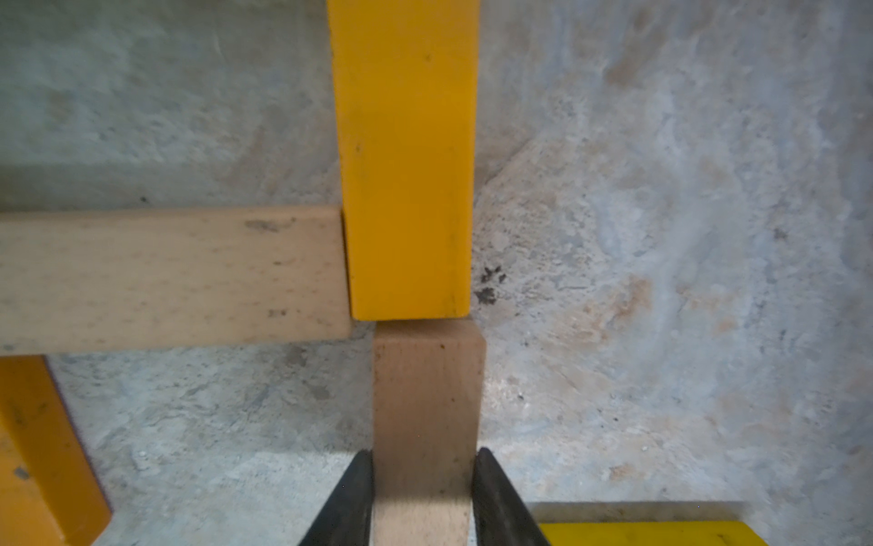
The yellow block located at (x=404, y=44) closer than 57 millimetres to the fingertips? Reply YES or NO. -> NO
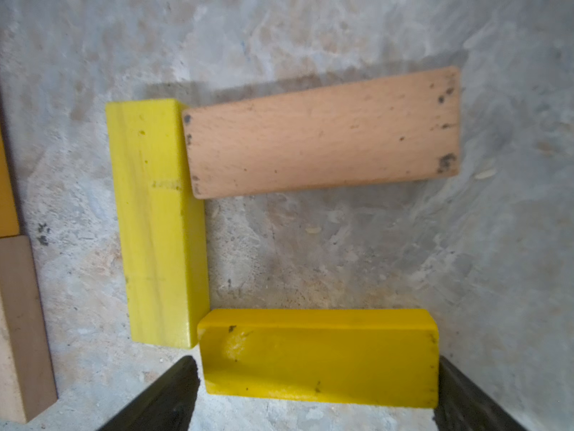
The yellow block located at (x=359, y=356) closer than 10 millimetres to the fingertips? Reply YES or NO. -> NO
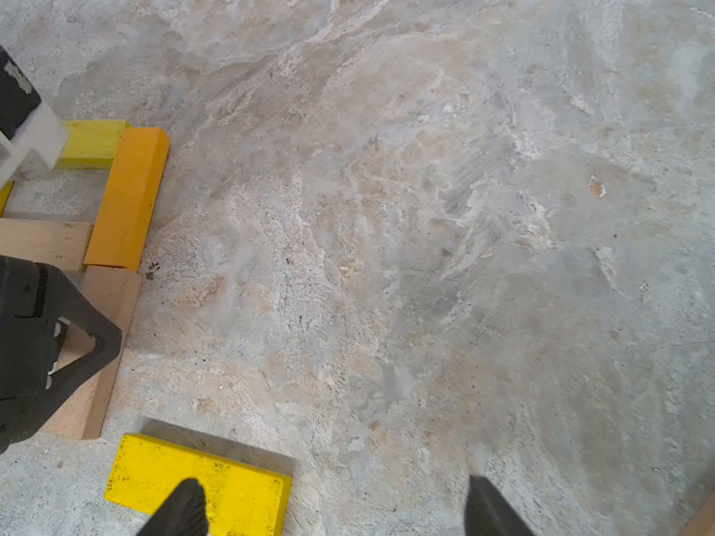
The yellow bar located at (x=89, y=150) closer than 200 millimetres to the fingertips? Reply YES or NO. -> NO
